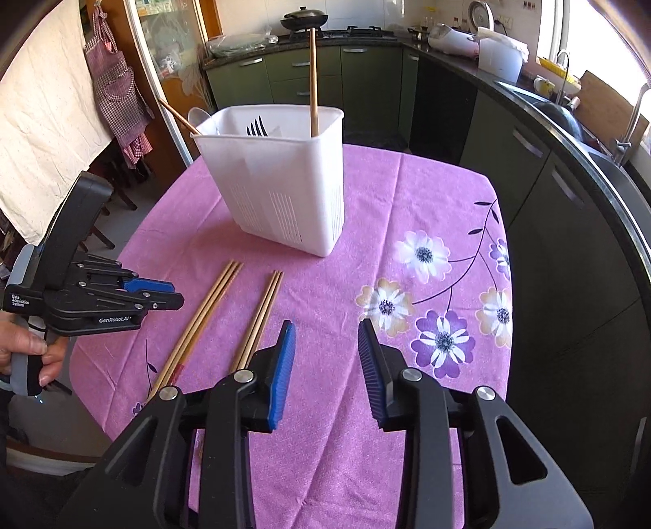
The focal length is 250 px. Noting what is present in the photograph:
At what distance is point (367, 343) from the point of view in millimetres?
107

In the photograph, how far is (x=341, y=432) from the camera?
19.3 centimetres

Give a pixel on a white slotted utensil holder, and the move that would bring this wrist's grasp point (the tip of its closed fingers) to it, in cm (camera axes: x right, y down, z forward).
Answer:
[284,179], offset (-3.4, -11.1, 7.0)

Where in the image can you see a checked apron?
(119,93)

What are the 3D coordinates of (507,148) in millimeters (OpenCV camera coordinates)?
(554, -362, 539)

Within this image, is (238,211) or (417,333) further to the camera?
(238,211)

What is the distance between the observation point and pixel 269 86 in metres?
1.29

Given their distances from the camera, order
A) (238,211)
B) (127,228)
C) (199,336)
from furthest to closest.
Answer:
(127,228) > (238,211) > (199,336)

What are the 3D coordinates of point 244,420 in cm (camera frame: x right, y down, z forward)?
(-2.3, 4.4, 6.1)

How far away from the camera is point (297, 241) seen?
282 millimetres

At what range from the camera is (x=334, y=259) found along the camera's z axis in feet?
0.96

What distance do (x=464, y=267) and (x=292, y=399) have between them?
0.24 meters

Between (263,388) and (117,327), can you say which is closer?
(263,388)

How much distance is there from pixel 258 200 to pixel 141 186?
2259 mm

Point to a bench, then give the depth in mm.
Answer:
(426, 195), 337 mm

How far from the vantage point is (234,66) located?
3.703 feet

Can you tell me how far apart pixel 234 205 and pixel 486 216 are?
0.35 m

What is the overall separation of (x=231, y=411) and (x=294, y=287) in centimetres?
21.8

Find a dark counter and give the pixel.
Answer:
[531,110]

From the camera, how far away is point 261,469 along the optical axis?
175 mm

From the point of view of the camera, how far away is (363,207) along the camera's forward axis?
0.33 m
